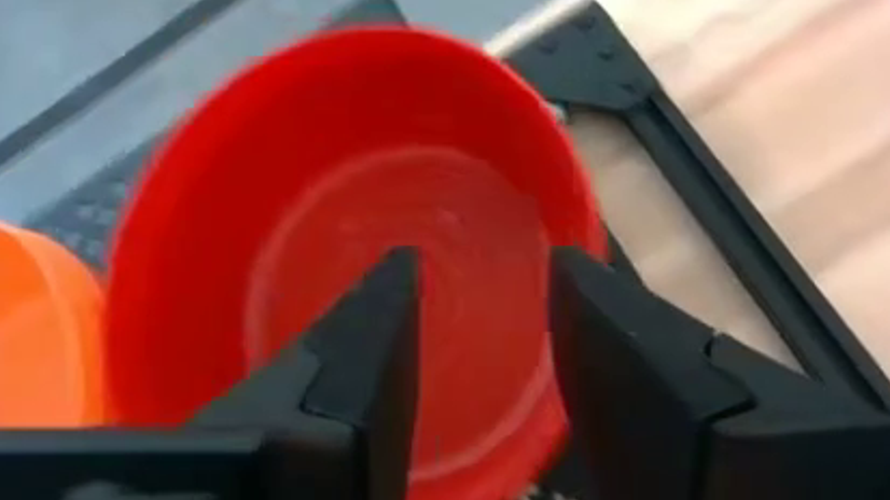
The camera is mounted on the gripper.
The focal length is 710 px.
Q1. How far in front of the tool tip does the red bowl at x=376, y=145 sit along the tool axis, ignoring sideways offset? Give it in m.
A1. Looking down the gripper's axis, the fingertips are behind the red bowl at x=376, y=145 by 0.096 m.

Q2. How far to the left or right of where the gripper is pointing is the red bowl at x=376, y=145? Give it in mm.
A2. I need to move sideways to line up with the red bowl at x=376, y=145, and the move is 27 mm to the left.

